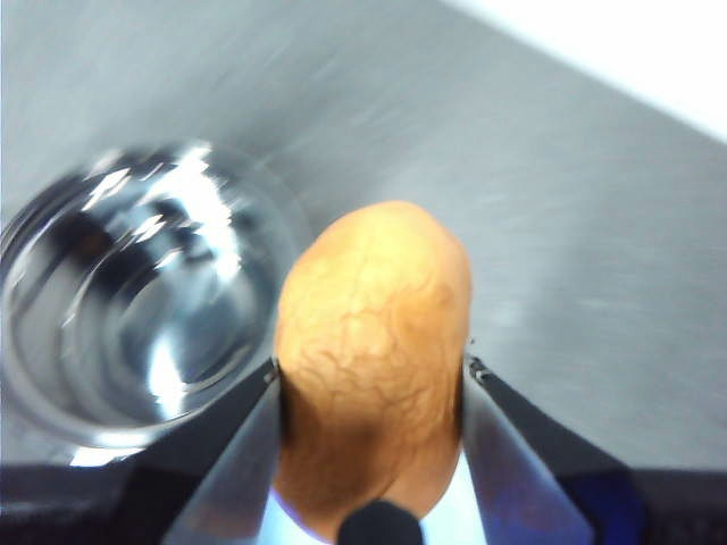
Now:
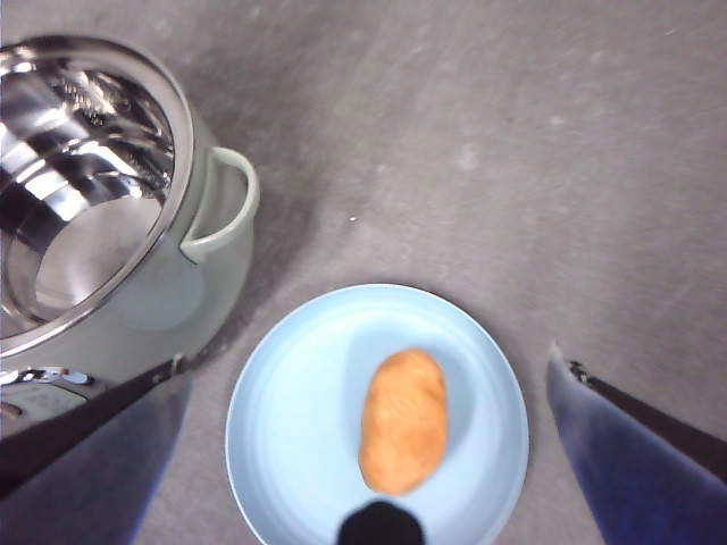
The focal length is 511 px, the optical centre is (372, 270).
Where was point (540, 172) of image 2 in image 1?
[575, 347]
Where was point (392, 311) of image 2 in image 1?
hidden
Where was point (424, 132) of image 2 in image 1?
[485, 279]
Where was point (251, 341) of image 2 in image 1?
hidden
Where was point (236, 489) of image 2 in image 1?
out of view
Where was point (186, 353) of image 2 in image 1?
hidden
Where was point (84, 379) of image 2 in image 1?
hidden
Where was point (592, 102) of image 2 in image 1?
[635, 295]
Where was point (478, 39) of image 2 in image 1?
[554, 203]
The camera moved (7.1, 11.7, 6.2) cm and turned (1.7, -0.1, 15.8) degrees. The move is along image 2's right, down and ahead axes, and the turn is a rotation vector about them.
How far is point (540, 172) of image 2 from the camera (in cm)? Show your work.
Same point in image 1: (575, 347)
Lens distortion: small
With the camera's turn undone = (575, 347) rotated by (-1.7, 0.1, -15.8) degrees = (592, 304)
Shift in y = 304 - 172 = 132 px
Pixels from centre = 304 - 270 = 34 px
Depth = (focal length * move down - pixels from centre * move ahead) / shift = (511 * 11.7 - 34 * 6.2) / 132 = (5978.7 - 210.8) / 132 = 5767.9 / 132 = 43.7 cm
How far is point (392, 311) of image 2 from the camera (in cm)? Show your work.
Same point in image 1: hidden, so can't triangulate
Estimated depth: about 38.6 cm
